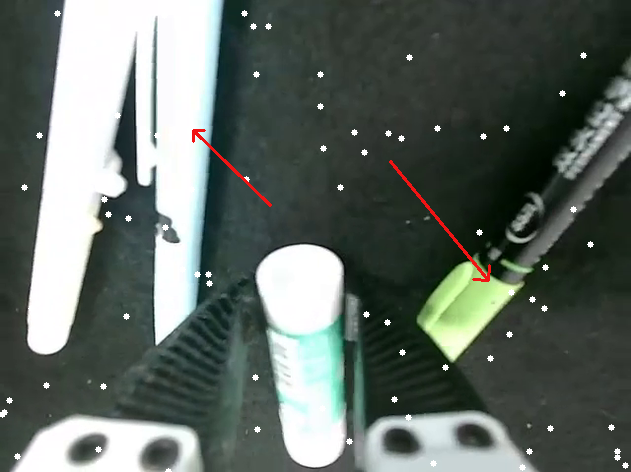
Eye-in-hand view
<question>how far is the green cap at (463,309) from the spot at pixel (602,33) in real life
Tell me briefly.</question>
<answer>Looks like 0.066 metres.</answer>
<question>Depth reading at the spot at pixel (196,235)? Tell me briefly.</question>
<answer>Looks like 0.116 metres.</answer>
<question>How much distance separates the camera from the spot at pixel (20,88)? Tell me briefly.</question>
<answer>Somewhere near 0.104 metres.</answer>
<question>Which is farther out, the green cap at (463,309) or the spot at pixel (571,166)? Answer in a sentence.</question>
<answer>That would be the green cap at (463,309).</answer>
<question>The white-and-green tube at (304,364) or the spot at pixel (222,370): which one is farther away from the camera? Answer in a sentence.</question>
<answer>The more distant is the white-and-green tube at (304,364).</answer>
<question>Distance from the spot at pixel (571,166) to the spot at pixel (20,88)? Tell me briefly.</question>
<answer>Estimated: 0.123 metres.</answer>
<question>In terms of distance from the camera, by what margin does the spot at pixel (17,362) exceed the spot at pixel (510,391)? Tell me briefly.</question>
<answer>Roughly 0.024 metres farther from the camera.</answer>
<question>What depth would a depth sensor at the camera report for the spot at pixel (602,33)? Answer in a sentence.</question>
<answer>It's 0.083 metres away.</answer>
